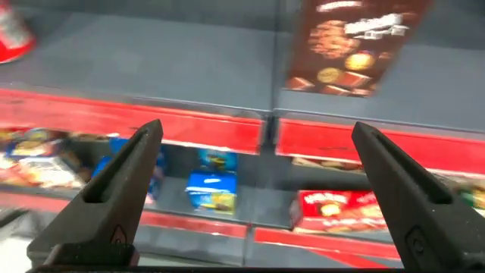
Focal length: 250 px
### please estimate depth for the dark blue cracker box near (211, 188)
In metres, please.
The camera is 0.477 m from the dark blue cracker box near (211, 188).

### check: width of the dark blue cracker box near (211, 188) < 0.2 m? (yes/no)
yes

